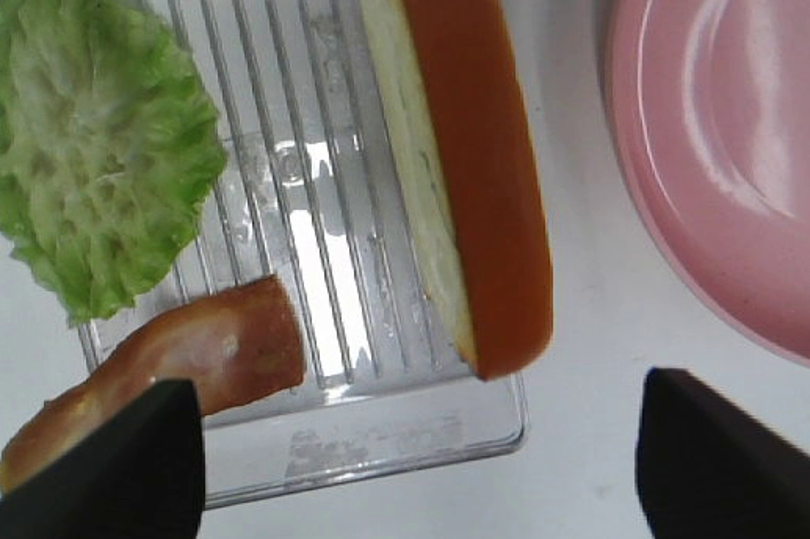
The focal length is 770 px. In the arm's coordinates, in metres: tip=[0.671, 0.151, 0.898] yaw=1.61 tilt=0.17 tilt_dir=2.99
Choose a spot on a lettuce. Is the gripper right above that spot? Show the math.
Lettuce: pixel (99, 166)
Going straight down, the gripper lands at: (392, 224)
Gap right in the image: about -0.096 m
Gap up in the image: about 0.023 m
Image right, in the arm's axes = (cos(yaw), sin(yaw)) = (cos(1.61), sin(1.61)) = (-0.039, 0.999)
Image up, in the arm's axes = (-sin(yaw), cos(yaw)) = (-0.999, -0.039)
Move = gap right * image right + gap up * image up = -0.096 * (-0.039, 0.999) + 0.023 * (-0.999, -0.039) = (-0.019, -0.097) m
Goal = tip + move = (0.671, 0.151) + (-0.019, -0.097) = (0.652, 0.054) m
Distance to move = sqrt((-0.019)^2 + (-0.097)^2) = 0.099 m
Lined up (within 0.02 m)? 0.099 >= 0.02, so no
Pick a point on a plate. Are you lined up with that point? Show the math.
Plate: pixel (765, 60)
Going straight down, the gripper lands at: (392, 224)
Gap right in the image: about 0.130 m
Gap up in the image: about 0.061 m
Image right, in the arm's axes = (cos(yaw), sin(yaw)) = (cos(1.61), sin(1.61)) = (-0.039, 0.999)
Image up, in the arm's axes = (-sin(yaw), cos(yaw)) = (-0.999, -0.039)
Move = gap right * image right + gap up * image up = 0.130 * (-0.039, 0.999) + 0.061 * (-0.999, -0.039) = (-0.066, 0.127) m
Goal = tip + move = (0.671, 0.151) + (-0.066, 0.127) = (0.605, 0.278) m
Distance to move = sqrt((-0.066)^2 + 0.127^2) = 0.143 m
Lined up (within 0.02 m)? 0.143 >= 0.02, so no
